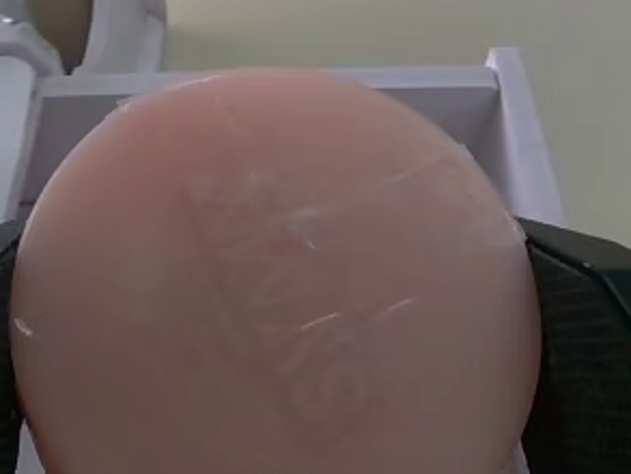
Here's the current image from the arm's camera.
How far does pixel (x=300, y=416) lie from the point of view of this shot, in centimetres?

7.9 centimetres or so.

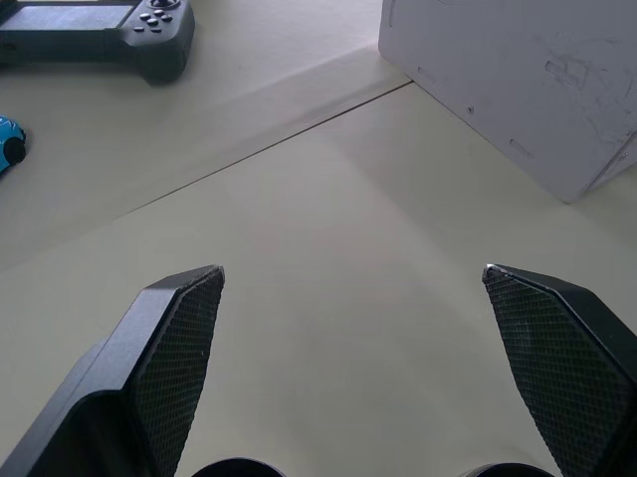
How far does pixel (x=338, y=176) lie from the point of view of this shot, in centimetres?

25.8 centimetres or so.

